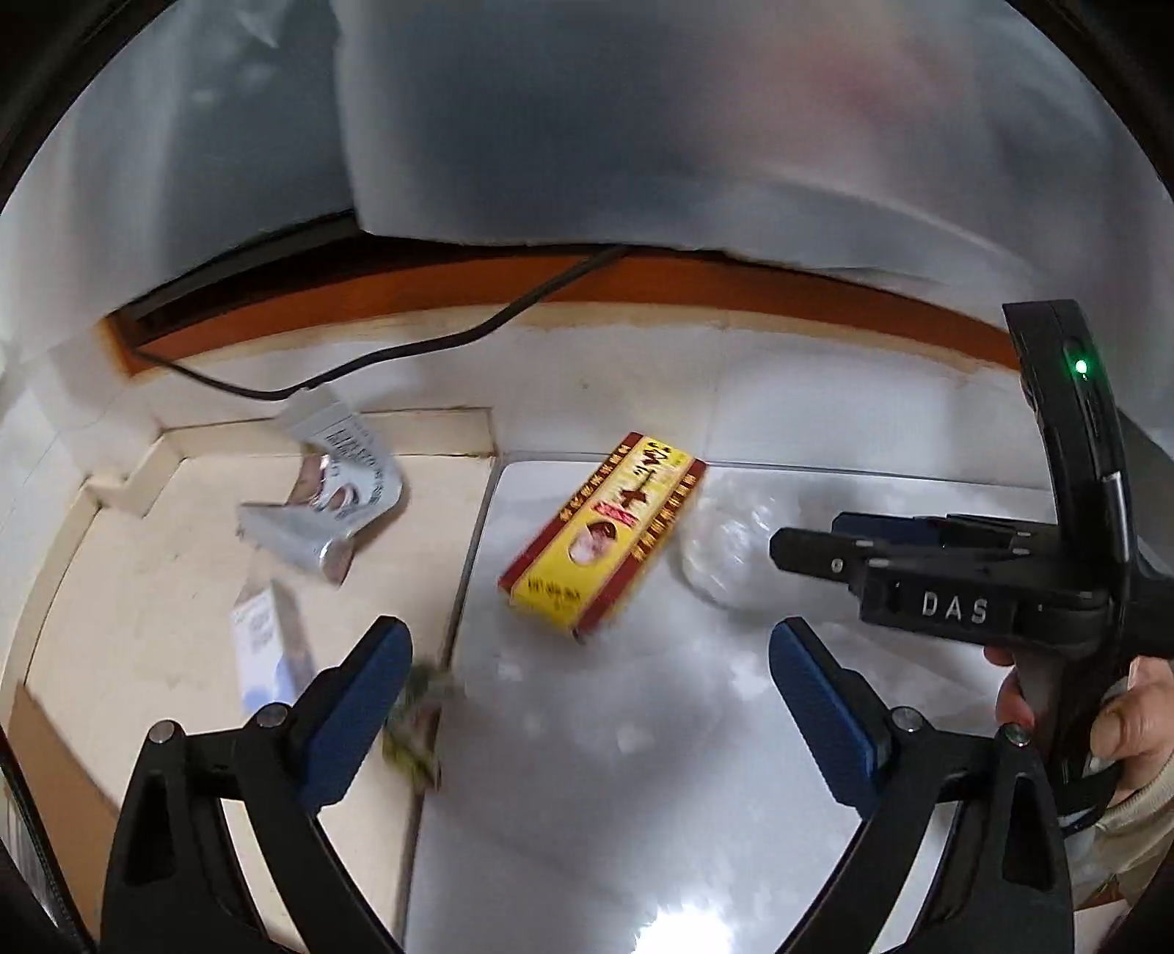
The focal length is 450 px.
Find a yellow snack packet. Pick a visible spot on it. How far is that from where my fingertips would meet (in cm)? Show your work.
Where the fingertips would meet: pixel (584, 614), depth ≈ 13.1 cm
Yellow snack packet: pixel (596, 544), depth ≈ 23.6 cm
Ahead = object depth - fingertip depth = 23.6 - 13.1 = 10.5 cm
Right of the fingertips ≈ 0.6 cm
Down from the fingertips ≈ -0.9 cm
Distance = sqrt(ahead^2 + right^2 + down^2) = sqrt(10.5^2 + 0.6^2 + (-0.9)^2) = 10.6 cm
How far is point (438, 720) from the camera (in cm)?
20.1
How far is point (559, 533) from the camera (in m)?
0.242
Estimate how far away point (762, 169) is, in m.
0.121
